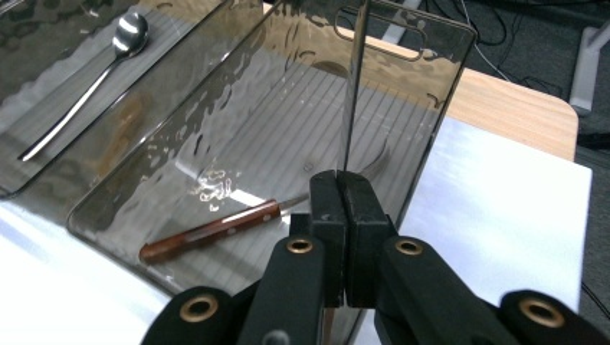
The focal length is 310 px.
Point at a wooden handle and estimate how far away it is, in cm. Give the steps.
Location: (157, 252)
Opposite edges: (139, 257), (277, 208)
Span in pixels = √((277 − 139)² + (257 − 208)²) = 146 px
Physical span ≈ 10.5 cm
Distance = focal length × physical span ÷ span in pixels = 310 × 10.5 ÷ 146 = 22.3 cm
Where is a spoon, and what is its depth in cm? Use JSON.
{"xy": [130, 39], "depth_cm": 31.6}
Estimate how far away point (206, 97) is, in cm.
22.0
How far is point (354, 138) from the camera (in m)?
0.273
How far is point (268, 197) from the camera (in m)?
0.248
